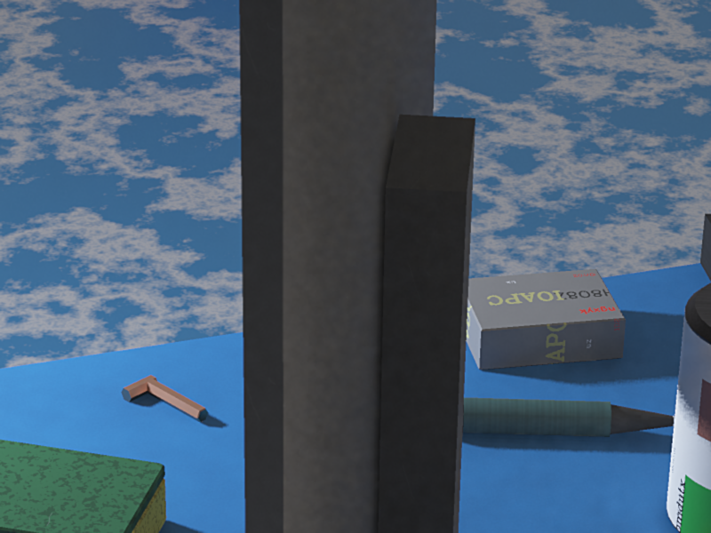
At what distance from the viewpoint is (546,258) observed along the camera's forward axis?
261.8cm

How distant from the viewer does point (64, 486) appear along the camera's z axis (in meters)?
1.014

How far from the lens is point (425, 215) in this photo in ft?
2.350

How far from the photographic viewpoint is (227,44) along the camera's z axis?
3152 mm

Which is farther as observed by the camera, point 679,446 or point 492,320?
point 492,320

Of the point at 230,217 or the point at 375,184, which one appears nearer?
the point at 375,184

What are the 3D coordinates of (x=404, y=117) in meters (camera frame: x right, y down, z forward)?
(0.016, -0.049, 0.759)

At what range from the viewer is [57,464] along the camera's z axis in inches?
40.53

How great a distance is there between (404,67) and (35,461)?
32.0 centimetres

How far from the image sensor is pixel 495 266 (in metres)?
2.599

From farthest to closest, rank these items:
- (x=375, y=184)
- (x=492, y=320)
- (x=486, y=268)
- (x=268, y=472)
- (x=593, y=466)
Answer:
(x=486, y=268) > (x=492, y=320) > (x=593, y=466) > (x=375, y=184) > (x=268, y=472)

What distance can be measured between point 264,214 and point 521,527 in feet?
2.038

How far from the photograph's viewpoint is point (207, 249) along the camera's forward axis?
2626 mm

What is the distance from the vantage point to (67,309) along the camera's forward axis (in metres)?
2.498

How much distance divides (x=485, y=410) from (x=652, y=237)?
1.590 metres

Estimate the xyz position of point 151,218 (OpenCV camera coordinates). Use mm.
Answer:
(-237, -56, 2692)

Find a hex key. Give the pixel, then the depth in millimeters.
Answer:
[164, 396], 1130 millimeters

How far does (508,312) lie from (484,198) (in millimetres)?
1584
